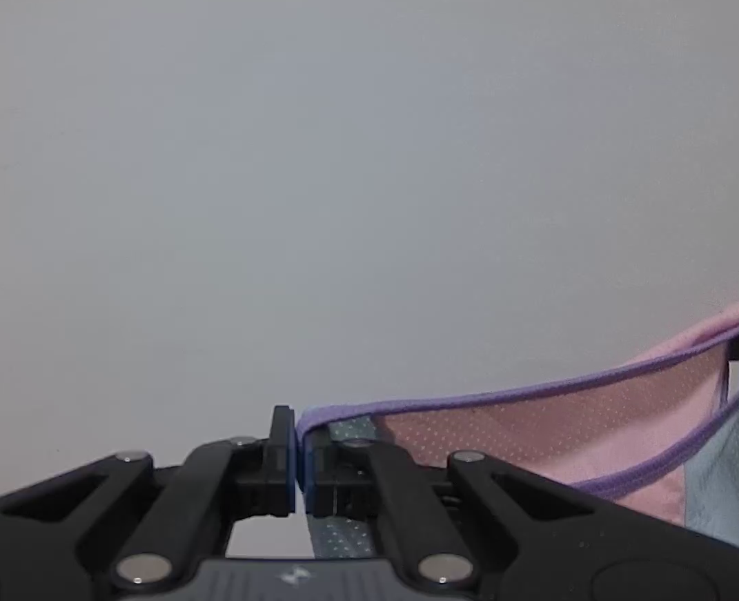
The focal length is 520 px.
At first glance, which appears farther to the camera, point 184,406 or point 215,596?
point 184,406

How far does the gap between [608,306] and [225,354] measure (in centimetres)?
45.1

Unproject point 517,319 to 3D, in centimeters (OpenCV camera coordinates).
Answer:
(16.8, 2.2, 56.3)

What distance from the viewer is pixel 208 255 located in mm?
565

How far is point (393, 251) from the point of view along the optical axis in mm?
563

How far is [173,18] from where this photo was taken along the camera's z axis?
54.3 cm

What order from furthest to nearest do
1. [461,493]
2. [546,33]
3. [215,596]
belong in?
[546,33]
[461,493]
[215,596]

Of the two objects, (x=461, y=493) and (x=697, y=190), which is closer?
(x=461, y=493)

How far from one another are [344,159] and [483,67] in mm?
199

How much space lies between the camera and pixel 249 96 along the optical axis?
55.2 cm

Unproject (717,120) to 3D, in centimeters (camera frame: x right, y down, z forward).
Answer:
(48.5, -23.8, 54.9)

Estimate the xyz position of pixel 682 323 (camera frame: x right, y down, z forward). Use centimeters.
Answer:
(39.8, 2.9, 56.0)

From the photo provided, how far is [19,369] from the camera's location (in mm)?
572

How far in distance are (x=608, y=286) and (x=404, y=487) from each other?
1.808 feet

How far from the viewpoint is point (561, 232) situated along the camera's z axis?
1.835 feet

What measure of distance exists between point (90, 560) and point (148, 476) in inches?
1.06

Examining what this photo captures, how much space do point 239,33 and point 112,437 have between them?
20.86 inches

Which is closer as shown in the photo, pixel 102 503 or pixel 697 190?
pixel 102 503

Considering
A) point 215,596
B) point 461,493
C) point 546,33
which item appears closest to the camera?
point 215,596

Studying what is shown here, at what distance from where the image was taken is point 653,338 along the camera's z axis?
0.562 meters

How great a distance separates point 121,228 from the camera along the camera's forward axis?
56.6 cm

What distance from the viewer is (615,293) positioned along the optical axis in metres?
0.561

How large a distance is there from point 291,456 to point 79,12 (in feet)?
2.357
